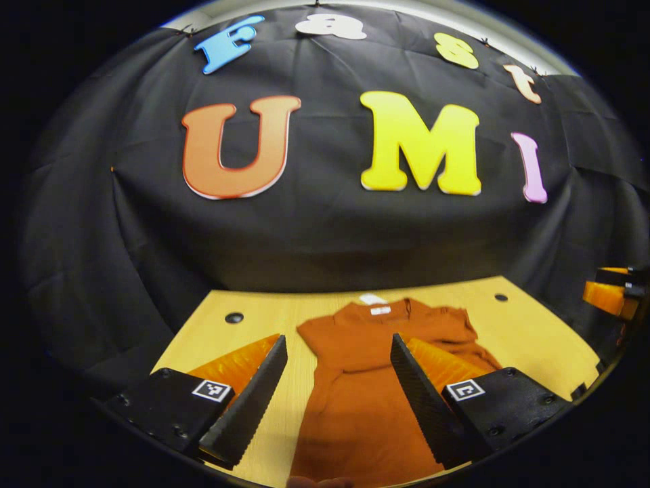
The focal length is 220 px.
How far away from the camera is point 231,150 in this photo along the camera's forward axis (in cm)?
48.4

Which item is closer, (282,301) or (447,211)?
(447,211)

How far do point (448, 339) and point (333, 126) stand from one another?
0.65 m

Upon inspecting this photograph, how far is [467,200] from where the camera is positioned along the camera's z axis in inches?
20.71

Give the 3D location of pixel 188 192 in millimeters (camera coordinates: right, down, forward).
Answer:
(-387, -165, 507)

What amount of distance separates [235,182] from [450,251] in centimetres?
67.8

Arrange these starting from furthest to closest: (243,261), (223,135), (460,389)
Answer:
(243,261)
(223,135)
(460,389)

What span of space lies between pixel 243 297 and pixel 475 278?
86.0 cm

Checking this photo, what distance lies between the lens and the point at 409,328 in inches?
18.14

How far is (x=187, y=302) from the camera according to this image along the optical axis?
0.65 meters

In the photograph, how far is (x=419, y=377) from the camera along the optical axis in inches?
3.16

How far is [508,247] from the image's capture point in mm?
620

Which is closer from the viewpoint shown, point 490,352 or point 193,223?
point 490,352

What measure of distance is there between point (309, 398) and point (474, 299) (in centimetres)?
60.4

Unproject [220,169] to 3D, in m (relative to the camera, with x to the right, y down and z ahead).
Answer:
(-0.281, -0.225, 0.497)

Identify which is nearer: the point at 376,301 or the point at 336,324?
the point at 336,324

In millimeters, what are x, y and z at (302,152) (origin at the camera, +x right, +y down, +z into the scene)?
(-59, -261, 498)

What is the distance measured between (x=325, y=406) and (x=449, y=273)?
0.62m

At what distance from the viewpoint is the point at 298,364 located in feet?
1.27

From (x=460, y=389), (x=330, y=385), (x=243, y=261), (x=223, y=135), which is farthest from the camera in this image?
(x=243, y=261)

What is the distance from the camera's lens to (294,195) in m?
0.53

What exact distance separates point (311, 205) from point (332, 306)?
338mm

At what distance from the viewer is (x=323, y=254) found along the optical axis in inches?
23.68
